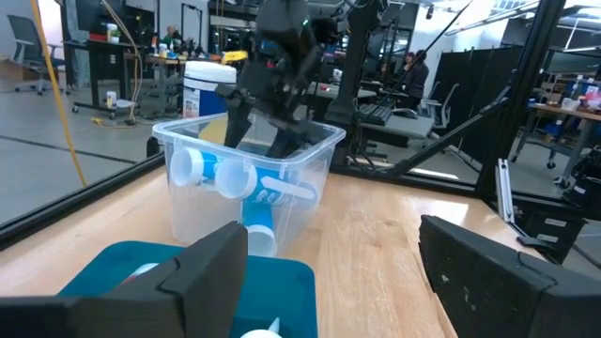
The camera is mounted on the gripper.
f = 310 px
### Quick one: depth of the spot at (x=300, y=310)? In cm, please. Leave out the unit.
27.5

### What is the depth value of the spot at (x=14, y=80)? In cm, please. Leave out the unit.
417.3

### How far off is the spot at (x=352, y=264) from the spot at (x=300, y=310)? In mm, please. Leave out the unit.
149

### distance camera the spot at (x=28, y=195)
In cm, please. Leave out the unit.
194.8

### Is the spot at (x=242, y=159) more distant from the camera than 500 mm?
no

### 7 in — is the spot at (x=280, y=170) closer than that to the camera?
no

